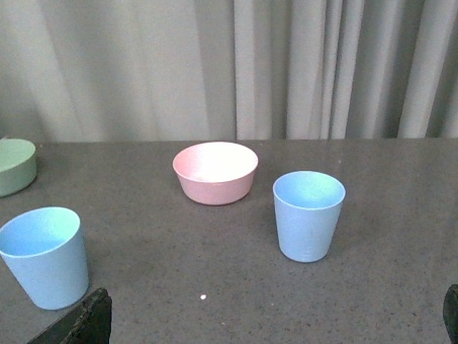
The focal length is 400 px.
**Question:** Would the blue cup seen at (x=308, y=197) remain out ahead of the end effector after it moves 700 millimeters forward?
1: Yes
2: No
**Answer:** 2

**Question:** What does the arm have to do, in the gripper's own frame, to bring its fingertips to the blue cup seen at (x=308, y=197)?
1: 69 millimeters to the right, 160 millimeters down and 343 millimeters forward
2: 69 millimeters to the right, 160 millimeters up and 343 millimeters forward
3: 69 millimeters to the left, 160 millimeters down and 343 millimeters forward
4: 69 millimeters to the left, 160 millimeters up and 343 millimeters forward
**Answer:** 1

